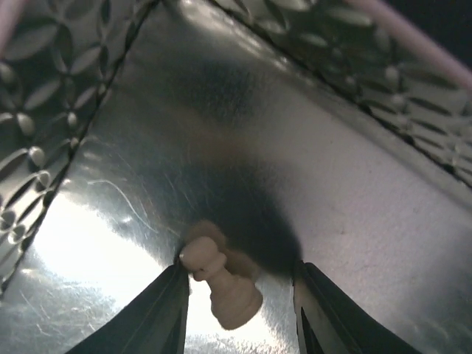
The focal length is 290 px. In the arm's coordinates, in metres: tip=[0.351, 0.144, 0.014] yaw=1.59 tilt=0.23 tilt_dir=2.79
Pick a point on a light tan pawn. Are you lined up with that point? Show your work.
Light tan pawn: at (237, 299)
Going straight down, the gripper lands at: (241, 278)
Offset right in the picture ≈ -0.002 m
Offset up in the picture ≈ -0.003 m
Picture right, in the arm's axes = (cos(yaw), sin(yaw)) = (cos(1.59), sin(1.59)) = (-0.019, 1.000)
Picture up, in the arm's axes = (-sin(yaw), cos(yaw)) = (-1.000, -0.019)
Move = offset right × picture right + offset up × picture up = -0.002 × (-0.019, 1.000) + (-0.003) × (-1.000, -0.019) = (0.003, -0.002) m
Target = tip + move = (0.351, 0.144) + (0.003, -0.002) = (0.354, 0.142) m
Length of the move = √(0.003² + (-0.002)²) = 0.004 m
Lined up (within 0.02 m)? 0.004 < 0.02, so yes
